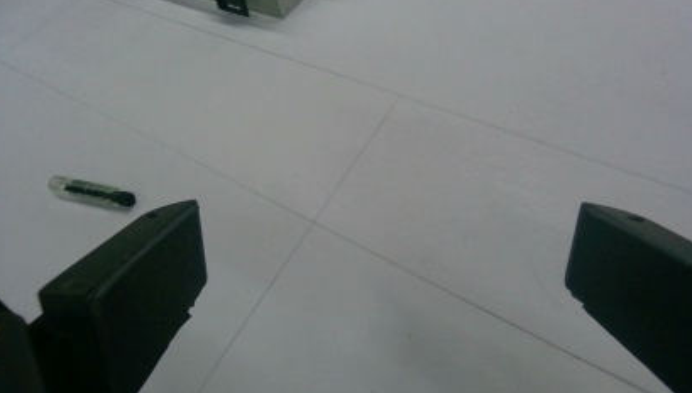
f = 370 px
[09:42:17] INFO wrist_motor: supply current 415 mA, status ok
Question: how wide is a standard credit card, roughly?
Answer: A standard credit card is about 85.6 mm along its long side.

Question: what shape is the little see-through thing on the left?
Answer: It's a thin cylinder with a rounded end.

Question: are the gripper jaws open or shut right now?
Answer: The jaws are open, with a wide gap between them.

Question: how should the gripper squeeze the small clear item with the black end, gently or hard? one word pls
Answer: Gently

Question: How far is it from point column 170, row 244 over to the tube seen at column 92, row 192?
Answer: 165 mm.

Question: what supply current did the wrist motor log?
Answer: The wrist motor logged a supply current of 415 mA.

